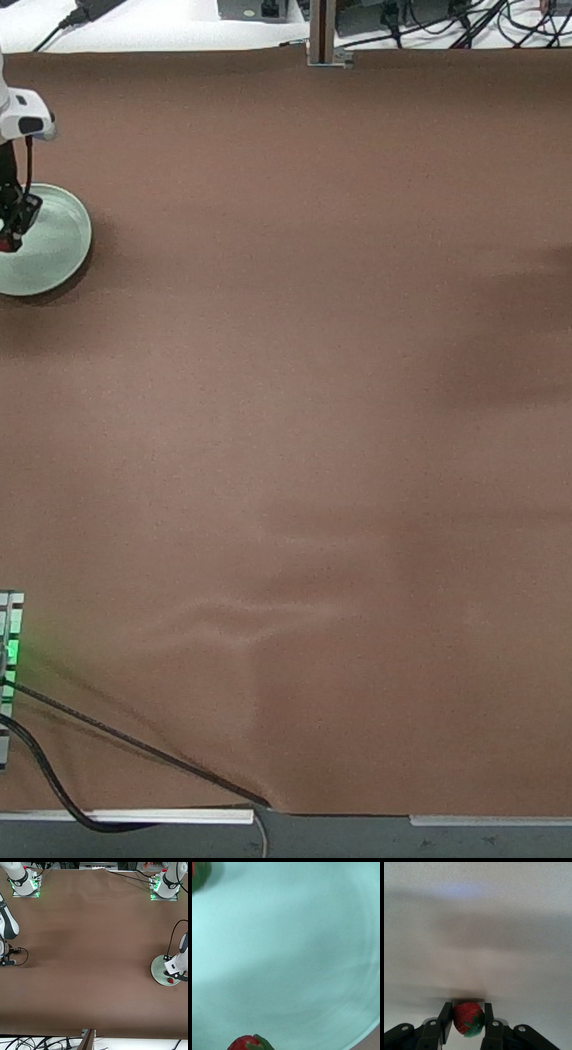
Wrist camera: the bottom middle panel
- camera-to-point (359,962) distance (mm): 201
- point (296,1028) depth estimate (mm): 222
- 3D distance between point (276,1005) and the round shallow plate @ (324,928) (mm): 67
